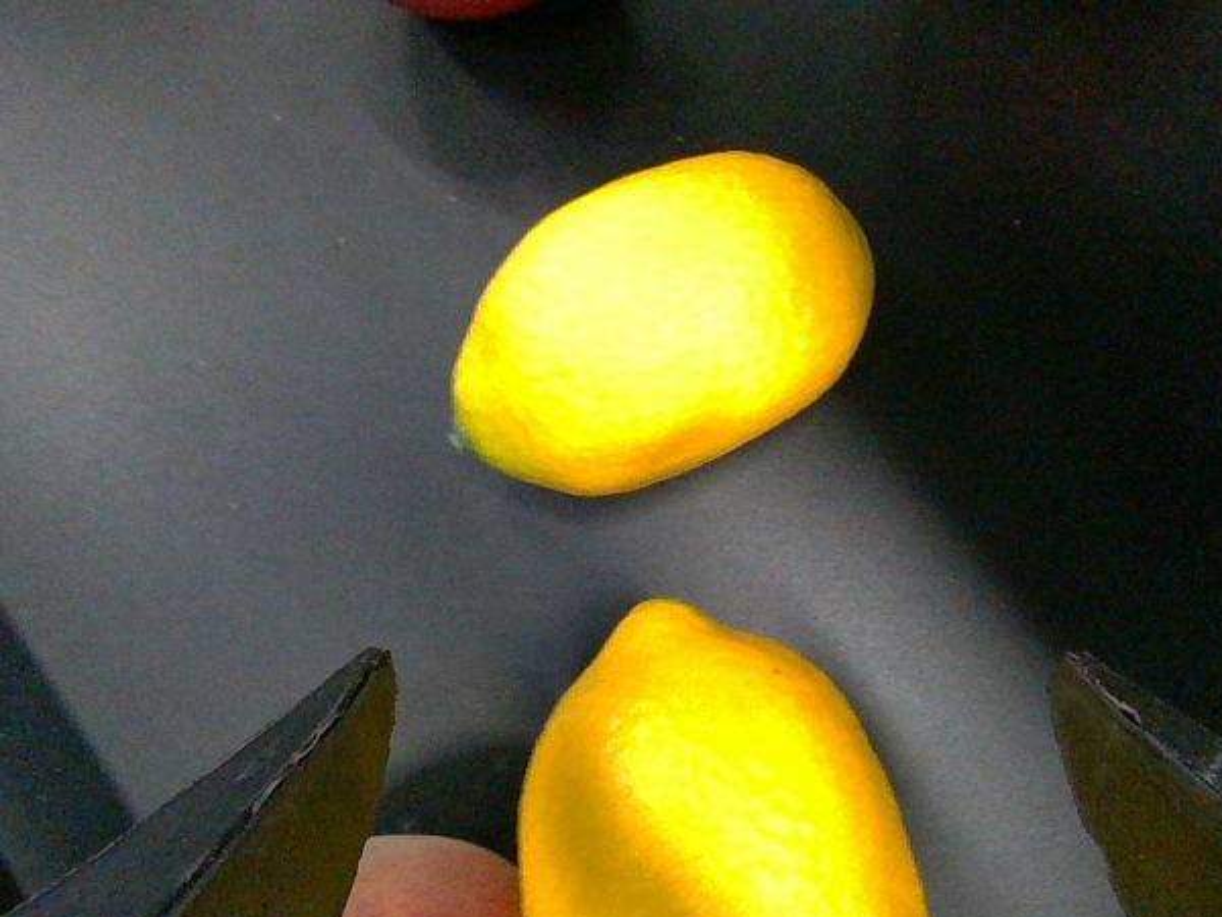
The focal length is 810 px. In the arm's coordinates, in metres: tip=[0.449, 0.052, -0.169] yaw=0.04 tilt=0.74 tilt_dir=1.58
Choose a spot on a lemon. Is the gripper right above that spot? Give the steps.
Lemon: pixel (726, 805)
Where the gripper would land: (696, 679)
Gap right in the image ≈ 0.004 m
Gap up in the image ≈ -0.017 m
Image right, in the arm's axes = (cos(yaw), sin(yaw)) = (cos(0.04), sin(0.04)) = (0.999, 0.040)
Image up, in the arm's axes = (-sin(yaw), cos(yaw)) = (-0.040, 0.999)
Move = gap right × image right + gap up × image up = 0.004 × (0.999, 0.040) + (-0.017) × (-0.040, 0.999) = (0.005, -0.017) m
Goal = tip + move = (0.449, 0.052) + (0.005, -0.017) = (0.454, 0.035) m
Length of the move = √(0.005² + (-0.017)²) = 0.018 m
Lined up (within 0.02 m)? 0.018 < 0.02, so yes
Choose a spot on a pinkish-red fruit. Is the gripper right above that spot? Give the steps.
Pinkish-red fruit: pixel (416, 907)
Where the gripper would land: (696, 679)
Gap right in the image ≈ -0.041 m
Gap up in the image ≈ -0.034 m
Image right, in the arm's axes = (cos(yaw), sin(yaw)) = (cos(0.04), sin(0.04)) = (0.999, 0.040)
Image up, in the arm's axes = (-sin(yaw), cos(yaw)) = (-0.040, 0.999)
Move = gap right × image right + gap up × image up = -0.041 × (0.999, 0.040) + (-0.034) × (-0.040, 0.999) = (-0.040, -0.036) m
Goal = tip + move = (0.449, 0.052) + (-0.040, -0.036) = (0.409, 0.016) m
Length of the move = √((-0.040)² + (-0.036)²) = 0.054 m
Lined up (within 0.02 m)? 0.054 ≥ 0.02, so no
